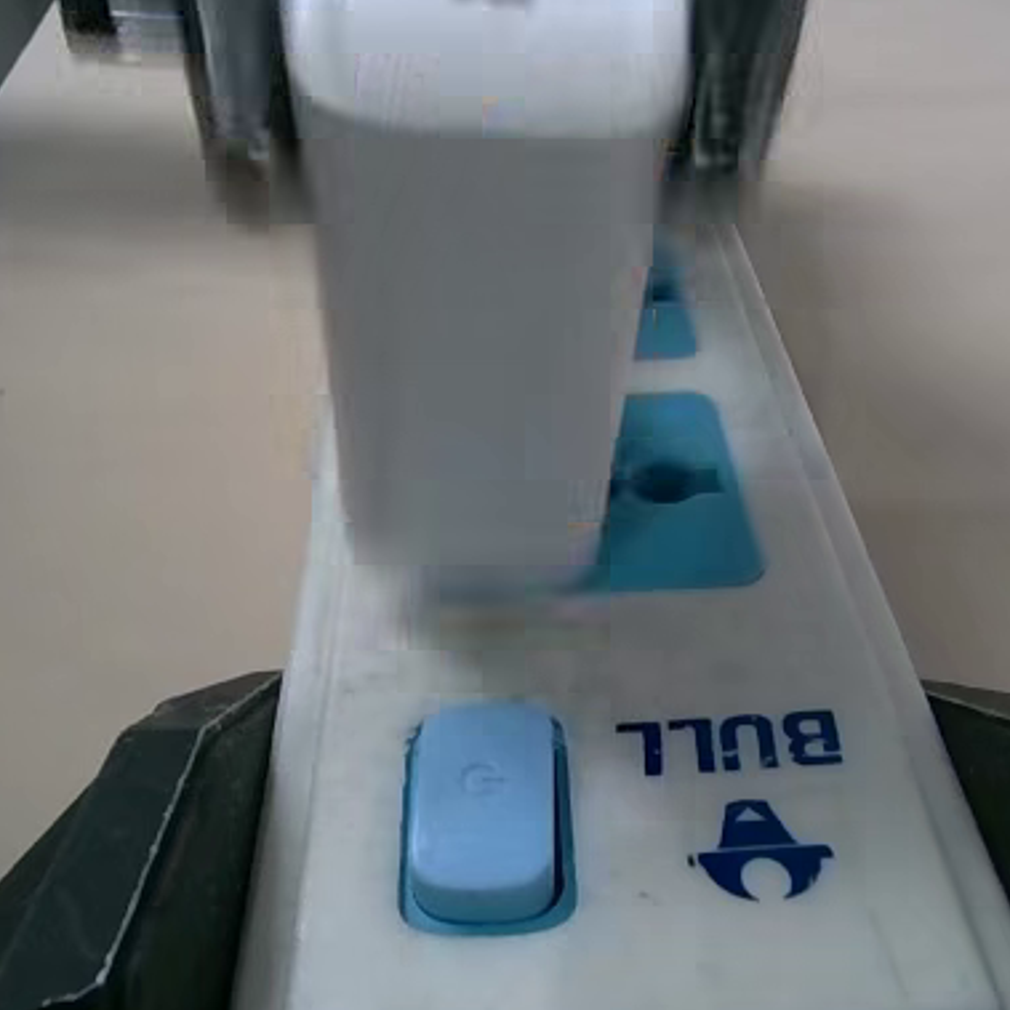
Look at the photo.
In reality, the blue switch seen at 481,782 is 0.4 in wide.
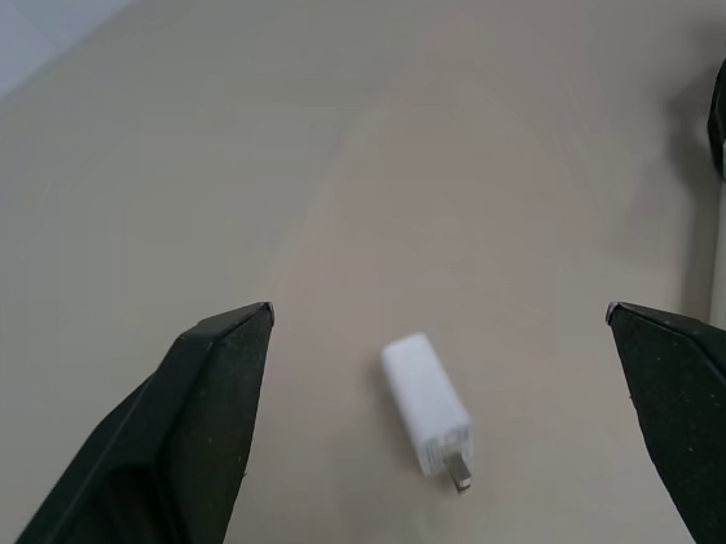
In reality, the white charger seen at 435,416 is 0.9 in wide.
